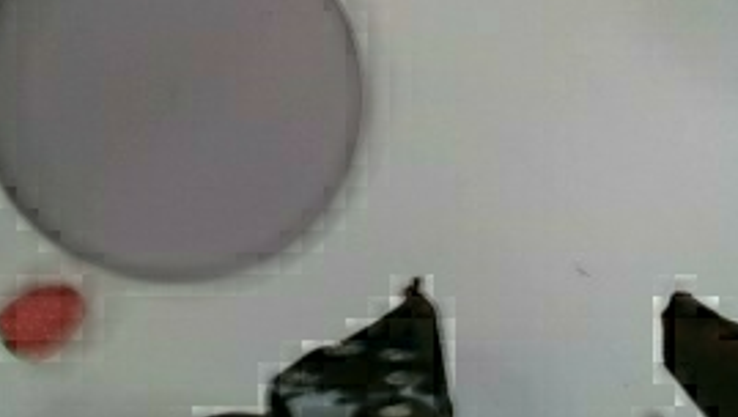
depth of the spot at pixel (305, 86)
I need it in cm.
52.6 cm

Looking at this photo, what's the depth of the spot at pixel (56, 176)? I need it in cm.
53.0 cm

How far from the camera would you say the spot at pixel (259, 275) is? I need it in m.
0.539 m

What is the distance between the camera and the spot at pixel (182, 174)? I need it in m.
0.526 m

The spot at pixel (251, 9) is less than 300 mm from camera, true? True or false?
false

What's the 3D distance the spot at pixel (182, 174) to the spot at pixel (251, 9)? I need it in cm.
11.0 cm

